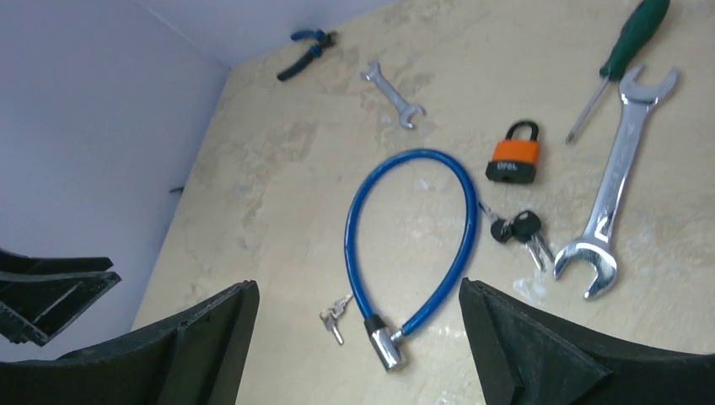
Question: A guess about which side of the key at column 331, row 314 the orange padlock is on turned out incorrect. Which side was guessed, left or right?
Answer: Left

Question: If the picture stays fixed, which way must the frame move to put the orange padlock in the centre, left or right?
Answer: Right

Question: Suppose the image is a map with north at the top. Is the key at column 331, row 314 north of the orange padlock?
Answer: No

